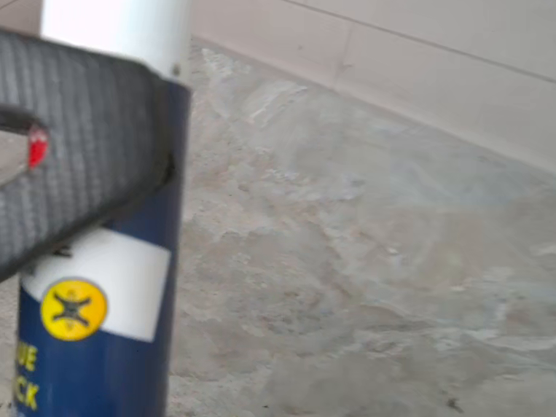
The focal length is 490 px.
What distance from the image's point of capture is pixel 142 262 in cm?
6.7

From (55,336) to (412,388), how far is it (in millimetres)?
396

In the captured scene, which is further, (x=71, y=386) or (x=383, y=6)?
(x=383, y=6)

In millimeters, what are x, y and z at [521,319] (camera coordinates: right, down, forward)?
(174, 82, 490)

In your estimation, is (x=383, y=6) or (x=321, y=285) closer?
(x=321, y=285)

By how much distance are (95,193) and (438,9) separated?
1.951ft

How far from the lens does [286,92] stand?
646 mm

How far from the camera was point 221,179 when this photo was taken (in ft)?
1.74

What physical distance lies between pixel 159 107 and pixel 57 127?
0.046 feet

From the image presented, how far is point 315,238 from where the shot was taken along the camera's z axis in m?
0.50

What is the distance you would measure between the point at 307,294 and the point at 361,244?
7.7cm

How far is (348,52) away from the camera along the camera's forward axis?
0.66m

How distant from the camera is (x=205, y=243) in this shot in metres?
0.47

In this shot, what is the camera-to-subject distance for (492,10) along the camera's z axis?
581mm

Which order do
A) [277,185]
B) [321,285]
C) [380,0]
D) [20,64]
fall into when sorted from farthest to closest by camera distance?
[380,0] > [277,185] > [321,285] > [20,64]

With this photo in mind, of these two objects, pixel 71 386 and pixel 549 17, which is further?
pixel 549 17

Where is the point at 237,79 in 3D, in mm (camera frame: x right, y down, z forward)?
(-54, -152, 652)

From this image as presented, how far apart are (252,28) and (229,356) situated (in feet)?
1.45

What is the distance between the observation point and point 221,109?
60.5 centimetres

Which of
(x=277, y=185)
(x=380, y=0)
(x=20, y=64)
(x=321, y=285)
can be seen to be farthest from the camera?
(x=380, y=0)

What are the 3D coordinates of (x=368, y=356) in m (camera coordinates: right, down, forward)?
(0.060, 0.107, 0.435)

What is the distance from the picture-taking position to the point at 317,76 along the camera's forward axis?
2.273ft

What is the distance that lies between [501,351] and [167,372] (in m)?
0.43
